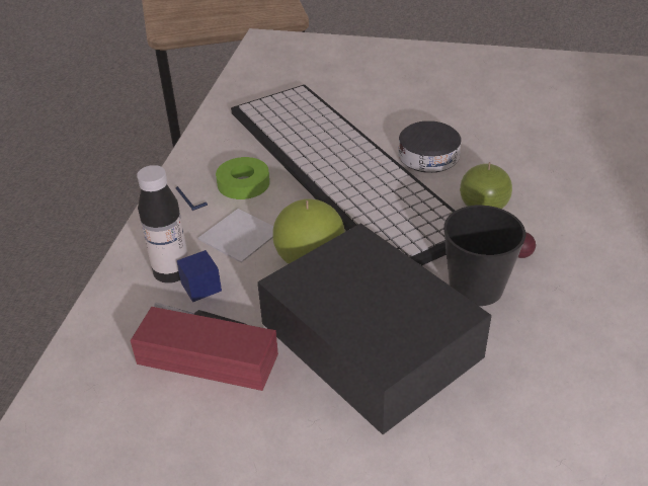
[request] what depth is the tile at pixel x=238, y=235 at
Use centimetres. Tell me briefly.
[reply] The depth is 95.3 cm.
[request] Relative to the bottle at pixel x=161, y=224, how far back does point x=6, y=105 sit (centimetres)? Tell me briefly.
[reply] Roughly 184.5 cm farther from the camera.
[request] Compute the depth of the block at pixel x=206, y=347 in camera coordinates. Use centimetres. Tell me briefly.
[reply] The block at pixel x=206, y=347 sits about 76.6 cm away.
[request] Which is closer to where the photo was taken from, point x=238, y=219 or point x=331, y=342? Tell me briefly.
[reply] Point x=331, y=342, it seems.
[request] Could you estimate how far point x=15, y=449 is from the camera (centimetres)? Tell me briefly.
[reply] Looks like 72.7 cm.
[request] which one closer to camera, point x=326, y=239 or point x=223, y=165? Tell me briefly.
[reply] Point x=326, y=239 sits closer.
[request] Work out how far point x=110, y=137 is from the camera's viewpoint. Use centimetres. Tell me briefly.
[reply] I'd say 251.2 cm.
